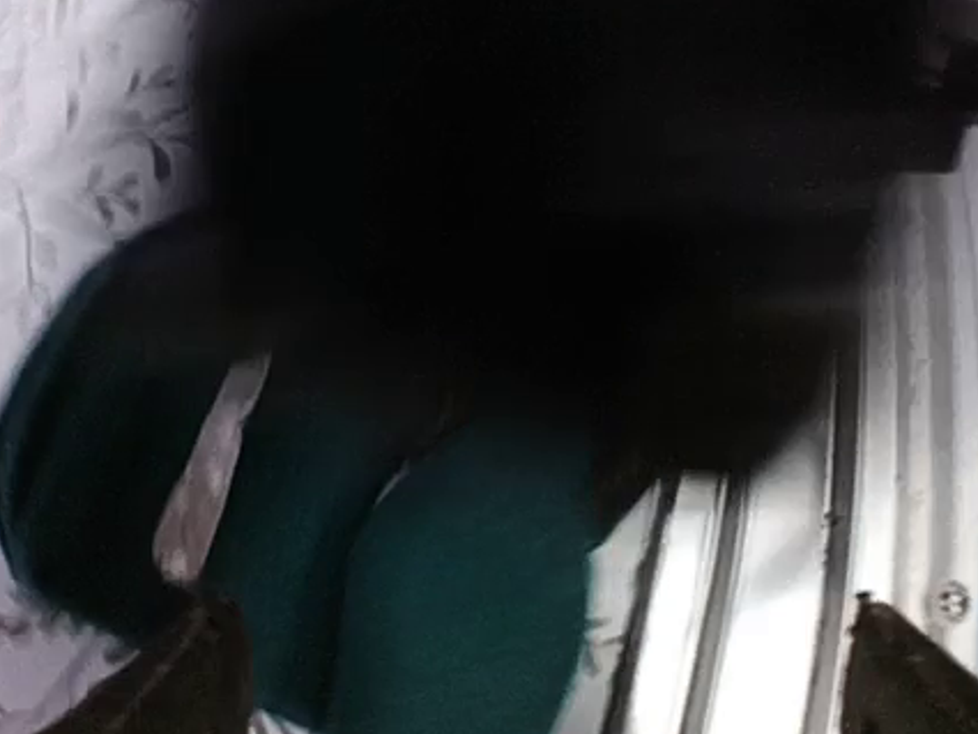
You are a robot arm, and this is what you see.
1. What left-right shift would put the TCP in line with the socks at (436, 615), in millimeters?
left: 15 mm
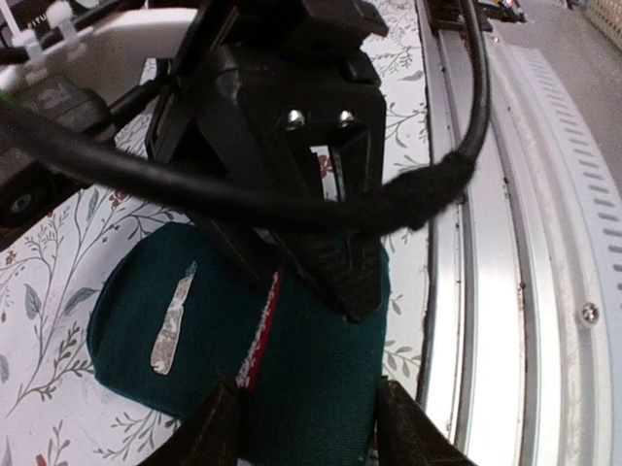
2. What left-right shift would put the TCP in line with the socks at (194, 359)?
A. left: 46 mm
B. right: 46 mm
A
